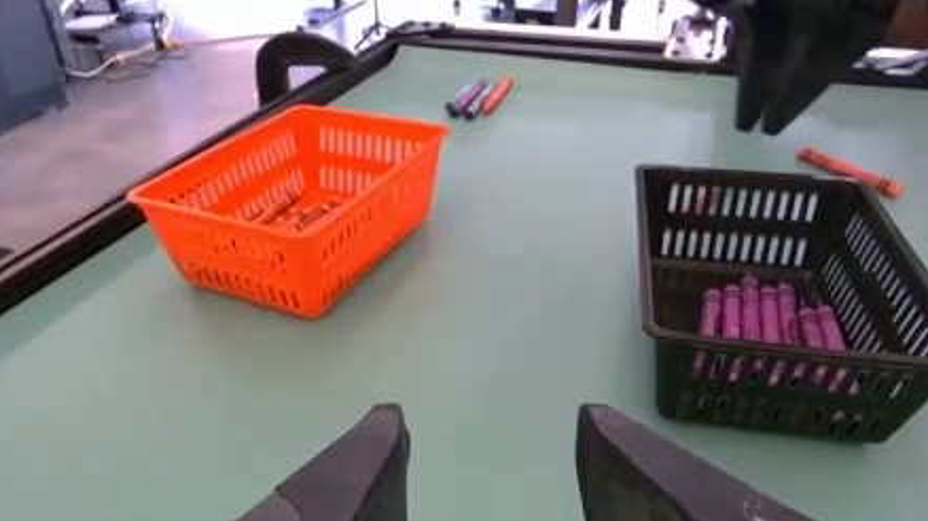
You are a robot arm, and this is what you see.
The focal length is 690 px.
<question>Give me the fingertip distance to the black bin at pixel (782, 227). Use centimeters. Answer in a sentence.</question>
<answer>The black bin at pixel (782, 227) sits 32.9 centimeters from the gripper's fingertips.</answer>
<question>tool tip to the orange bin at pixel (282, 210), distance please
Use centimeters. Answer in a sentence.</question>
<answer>Distance from the claw tips to the orange bin at pixel (282, 210) is estimated at 37.2 centimeters.</answer>
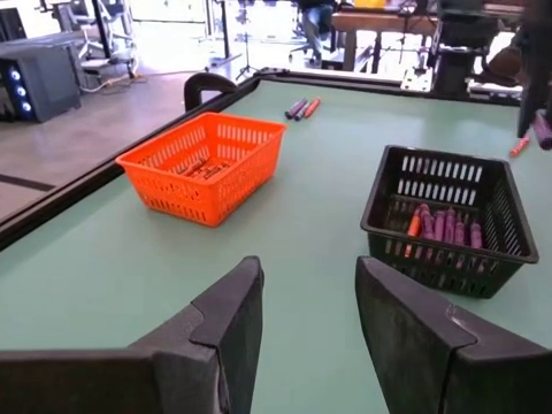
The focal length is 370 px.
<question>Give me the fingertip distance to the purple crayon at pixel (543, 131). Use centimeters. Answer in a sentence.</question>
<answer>The purple crayon at pixel (543, 131) sits 27.5 centimeters from the gripper's fingertips.</answer>
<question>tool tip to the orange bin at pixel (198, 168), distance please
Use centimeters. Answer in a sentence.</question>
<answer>Distance from the claw tips to the orange bin at pixel (198, 168) is estimated at 37.7 centimeters.</answer>
